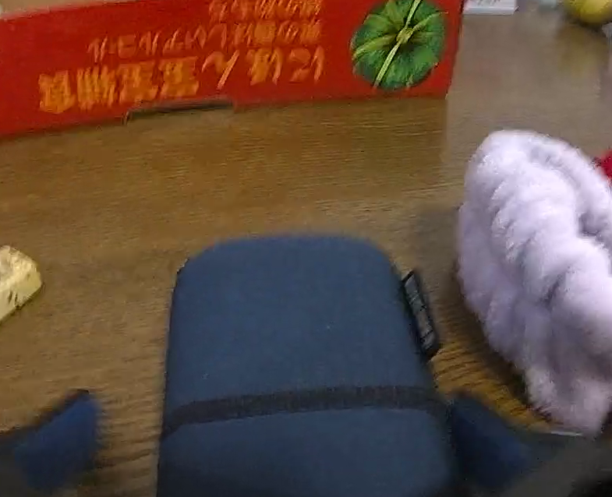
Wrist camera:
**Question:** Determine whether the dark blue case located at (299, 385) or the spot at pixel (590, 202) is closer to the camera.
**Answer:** dark blue case located at (299, 385)

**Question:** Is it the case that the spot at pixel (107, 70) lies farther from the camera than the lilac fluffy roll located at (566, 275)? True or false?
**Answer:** True

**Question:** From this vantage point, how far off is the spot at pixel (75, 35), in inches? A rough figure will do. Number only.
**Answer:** 10

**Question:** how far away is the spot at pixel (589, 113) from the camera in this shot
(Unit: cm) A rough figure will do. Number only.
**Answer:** 35

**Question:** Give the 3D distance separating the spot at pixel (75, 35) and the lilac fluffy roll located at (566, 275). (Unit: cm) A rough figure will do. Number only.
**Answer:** 25

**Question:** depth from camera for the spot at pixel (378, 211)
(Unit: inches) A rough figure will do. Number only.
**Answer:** 10

